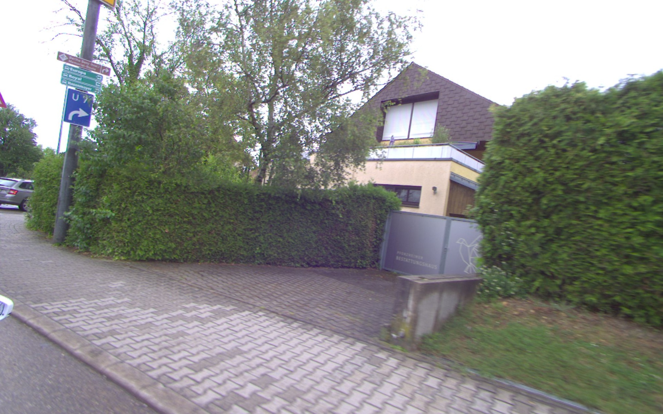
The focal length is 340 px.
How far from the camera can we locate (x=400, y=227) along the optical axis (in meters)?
10.3

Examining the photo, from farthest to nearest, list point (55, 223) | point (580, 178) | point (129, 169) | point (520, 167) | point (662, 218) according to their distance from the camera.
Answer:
1. point (55, 223)
2. point (129, 169)
3. point (520, 167)
4. point (580, 178)
5. point (662, 218)

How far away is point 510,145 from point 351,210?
17.4ft

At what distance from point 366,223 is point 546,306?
588cm

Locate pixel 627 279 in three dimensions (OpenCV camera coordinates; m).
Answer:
(3.32, 0.69, 3.83)

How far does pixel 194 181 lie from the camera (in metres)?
7.55

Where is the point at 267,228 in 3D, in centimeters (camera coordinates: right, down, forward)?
(-162, 30, 837)

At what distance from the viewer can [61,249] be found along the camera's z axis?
24.4 ft

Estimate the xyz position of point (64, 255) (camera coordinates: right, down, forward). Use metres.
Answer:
(-5.42, 0.75, 6.86)

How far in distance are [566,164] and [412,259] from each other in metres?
6.11

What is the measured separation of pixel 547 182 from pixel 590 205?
0.53 meters

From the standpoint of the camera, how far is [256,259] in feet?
27.4

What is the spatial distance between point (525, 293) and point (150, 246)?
6.79 meters

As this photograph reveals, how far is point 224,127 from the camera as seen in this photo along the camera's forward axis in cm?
757

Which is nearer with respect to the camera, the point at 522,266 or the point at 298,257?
the point at 522,266

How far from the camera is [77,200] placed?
724cm

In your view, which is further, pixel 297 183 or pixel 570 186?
pixel 297 183

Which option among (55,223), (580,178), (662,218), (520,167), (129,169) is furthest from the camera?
(55,223)

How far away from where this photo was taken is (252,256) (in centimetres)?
826

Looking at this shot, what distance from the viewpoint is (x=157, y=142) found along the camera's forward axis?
706cm

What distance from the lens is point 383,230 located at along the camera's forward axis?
1069cm

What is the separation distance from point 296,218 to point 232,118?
2.79 meters

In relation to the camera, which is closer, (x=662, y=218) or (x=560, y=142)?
(x=662, y=218)
